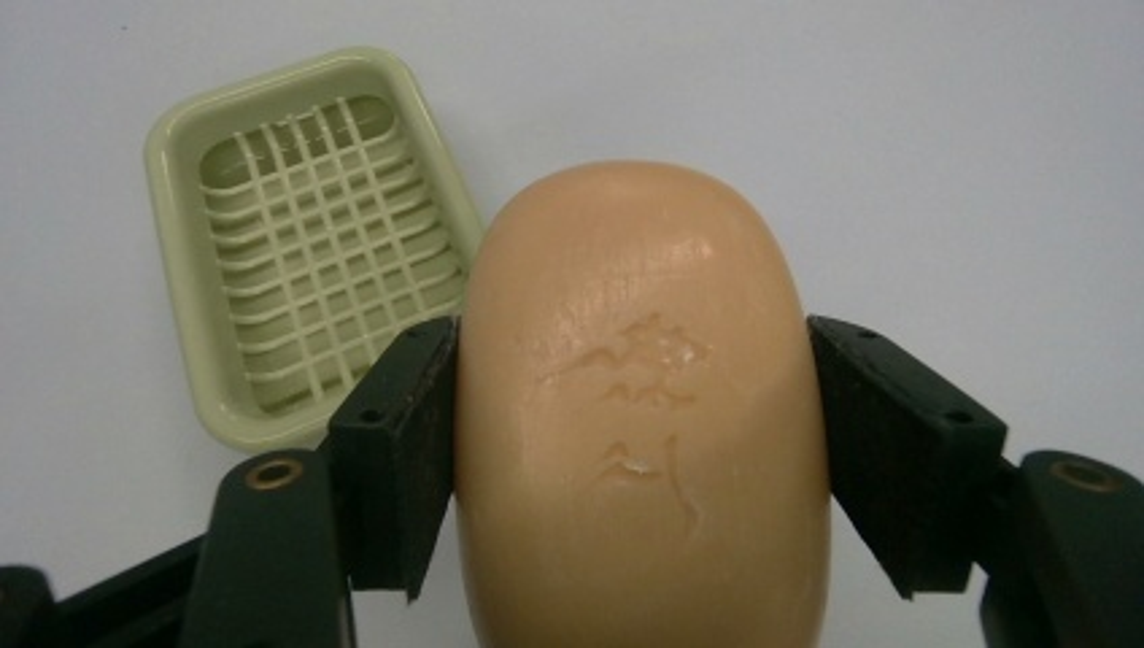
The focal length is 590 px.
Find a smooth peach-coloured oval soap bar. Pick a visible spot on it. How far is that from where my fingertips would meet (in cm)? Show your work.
Where the fingertips would meet: at (622, 363), depth ≈ 11.4 cm
Smooth peach-coloured oval soap bar: at (646, 492), depth ≈ 7.3 cm
Forward = object depth − fingertip depth = 7.3 − 11.4 = -4.1 cm
Right of the fingertips ≈ 0.0 cm
Down from the fingertips ≈ 1.3 cm
Distance = √(forward² + right² + down²) = √((-4.1)² + 0.0² + 1.3²) = 4.3 cm
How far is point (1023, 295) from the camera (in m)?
0.190
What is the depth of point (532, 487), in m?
0.074
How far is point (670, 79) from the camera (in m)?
0.227
